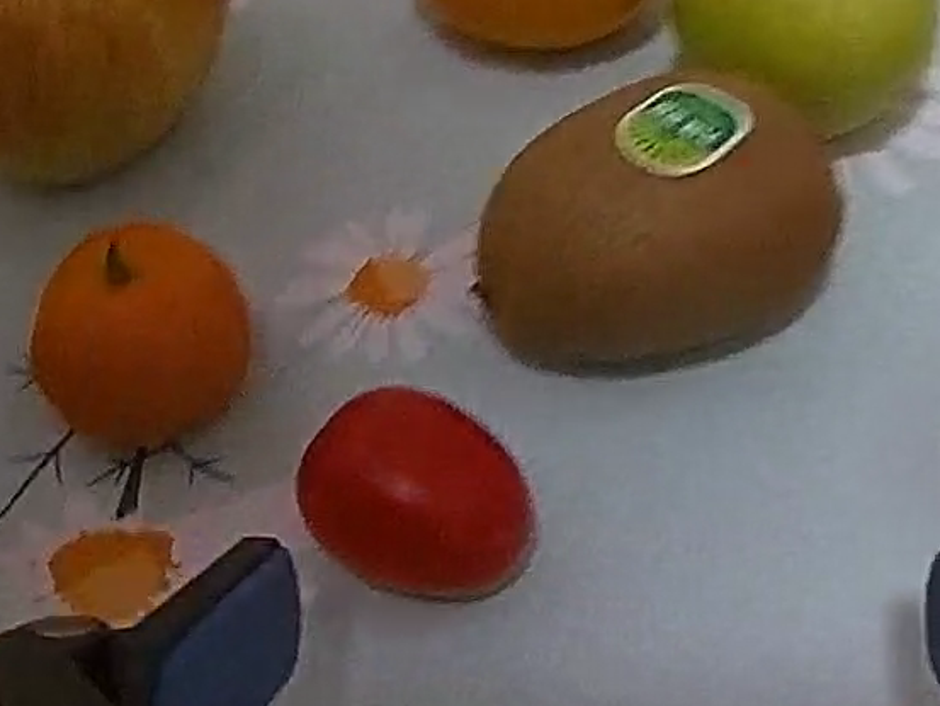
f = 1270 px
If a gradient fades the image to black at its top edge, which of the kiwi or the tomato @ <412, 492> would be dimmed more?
the kiwi

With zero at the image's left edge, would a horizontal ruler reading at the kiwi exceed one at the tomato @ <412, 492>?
yes

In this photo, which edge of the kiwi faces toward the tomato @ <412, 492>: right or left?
left

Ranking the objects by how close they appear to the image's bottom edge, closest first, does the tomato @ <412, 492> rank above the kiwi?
yes

